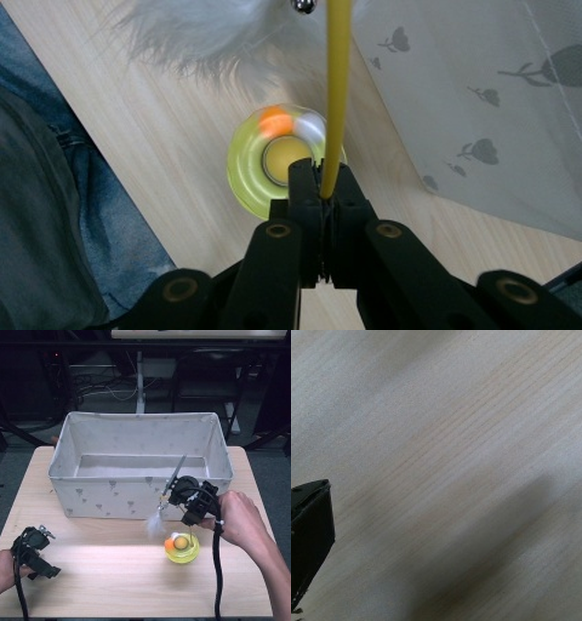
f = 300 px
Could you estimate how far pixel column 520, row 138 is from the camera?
16.5 centimeters
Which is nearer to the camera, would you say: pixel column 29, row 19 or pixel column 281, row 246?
Pixel column 281, row 246
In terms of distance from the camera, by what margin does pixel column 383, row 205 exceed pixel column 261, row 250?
25.0 centimeters
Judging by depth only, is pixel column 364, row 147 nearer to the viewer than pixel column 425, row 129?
No
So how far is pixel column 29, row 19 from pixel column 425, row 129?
36.5 centimeters
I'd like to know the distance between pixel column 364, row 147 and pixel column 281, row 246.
25.6 centimeters
